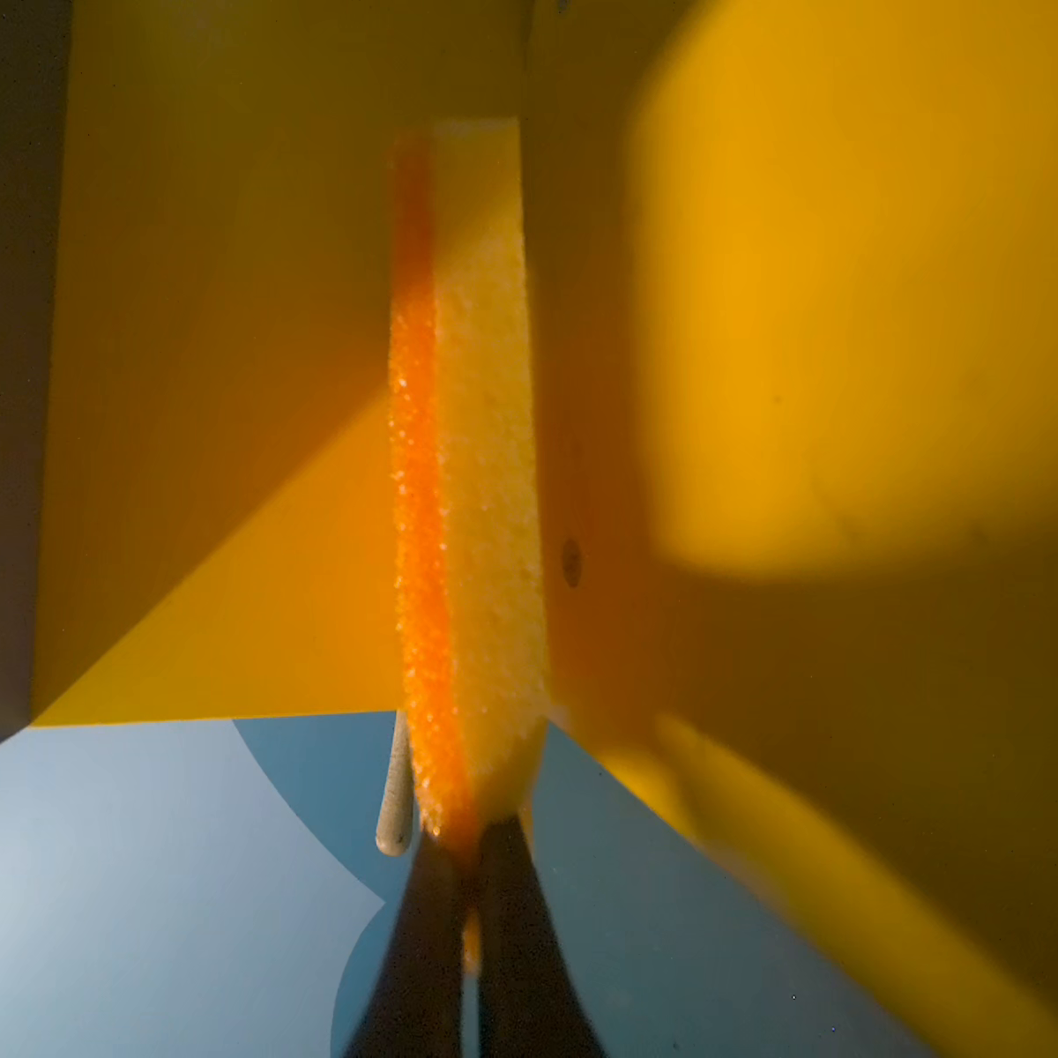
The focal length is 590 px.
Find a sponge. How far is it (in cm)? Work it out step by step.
Location: (465, 468)
Edges: (395, 497), (536, 489)
Size in pixels = sqrt((536 - 395)**2 + (497 - 489)**2) = 141 px
Actual size ~ 2.1 cm
Depth = focal length * actual size / size in pixels = 590 * 2.1 / 141 = 8.8 cm
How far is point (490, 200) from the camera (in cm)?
8.9
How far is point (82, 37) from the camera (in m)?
0.141
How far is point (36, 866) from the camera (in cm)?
47.6
